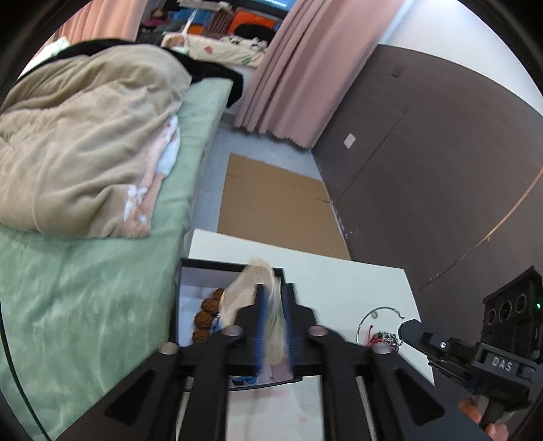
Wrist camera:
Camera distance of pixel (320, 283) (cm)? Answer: 30
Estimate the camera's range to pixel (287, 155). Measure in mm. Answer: 1509
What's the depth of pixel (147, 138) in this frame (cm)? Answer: 30
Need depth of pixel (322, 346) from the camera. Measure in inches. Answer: 3
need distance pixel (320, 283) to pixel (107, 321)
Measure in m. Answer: 0.29
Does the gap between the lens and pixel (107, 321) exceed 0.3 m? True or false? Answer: False.
